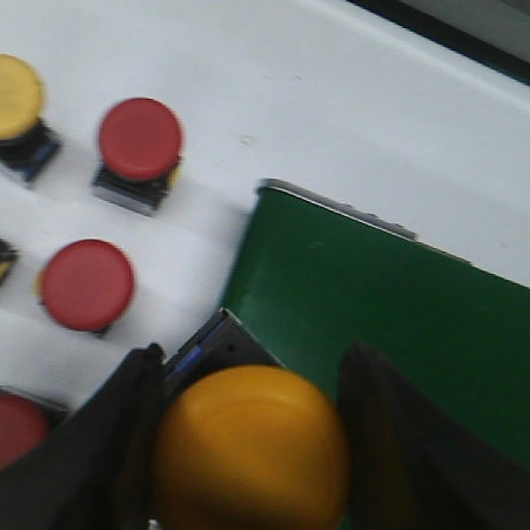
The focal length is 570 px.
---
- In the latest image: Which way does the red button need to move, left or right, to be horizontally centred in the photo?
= right
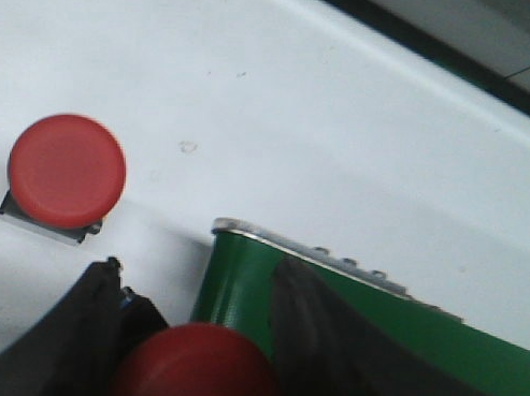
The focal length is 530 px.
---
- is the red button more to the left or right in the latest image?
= left
